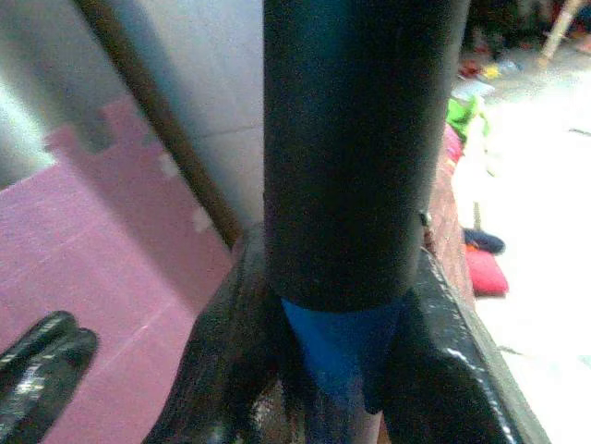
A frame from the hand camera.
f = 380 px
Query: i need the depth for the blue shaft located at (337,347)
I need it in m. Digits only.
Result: 0.060
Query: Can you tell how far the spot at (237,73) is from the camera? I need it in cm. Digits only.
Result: 53.6
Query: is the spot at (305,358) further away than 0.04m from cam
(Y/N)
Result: Y.
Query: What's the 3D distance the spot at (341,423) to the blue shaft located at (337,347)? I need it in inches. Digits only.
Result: 0.8
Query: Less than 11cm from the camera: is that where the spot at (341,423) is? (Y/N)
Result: Y.
